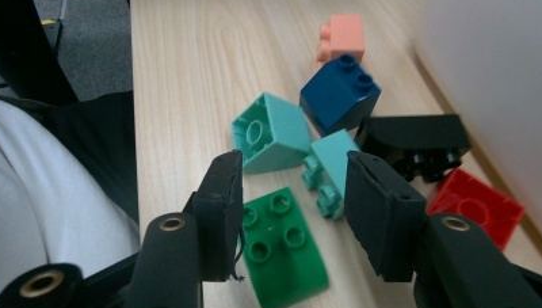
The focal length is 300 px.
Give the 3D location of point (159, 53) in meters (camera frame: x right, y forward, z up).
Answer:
(-0.081, 0.213, 0.073)

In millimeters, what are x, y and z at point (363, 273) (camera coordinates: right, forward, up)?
(44, 138, -56)

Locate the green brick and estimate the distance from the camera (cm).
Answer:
[281, 247], 12.6 cm

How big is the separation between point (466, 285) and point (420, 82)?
0.172m

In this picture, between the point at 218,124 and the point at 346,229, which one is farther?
the point at 218,124

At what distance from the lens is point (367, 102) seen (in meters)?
0.157

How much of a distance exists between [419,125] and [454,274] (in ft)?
0.334

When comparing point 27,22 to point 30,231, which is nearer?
point 30,231

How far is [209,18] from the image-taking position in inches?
9.09

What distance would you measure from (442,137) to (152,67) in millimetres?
186

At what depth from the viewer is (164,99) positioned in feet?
0.630

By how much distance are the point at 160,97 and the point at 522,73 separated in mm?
191

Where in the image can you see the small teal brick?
[331,170]

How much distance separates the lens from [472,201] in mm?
132

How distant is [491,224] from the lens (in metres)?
0.131

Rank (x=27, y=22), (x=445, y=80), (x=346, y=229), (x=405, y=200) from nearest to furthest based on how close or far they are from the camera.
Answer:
(x=405, y=200)
(x=346, y=229)
(x=445, y=80)
(x=27, y=22)

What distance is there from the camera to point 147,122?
184mm

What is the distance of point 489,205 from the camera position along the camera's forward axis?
0.134 m

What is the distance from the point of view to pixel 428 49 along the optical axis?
0.177m
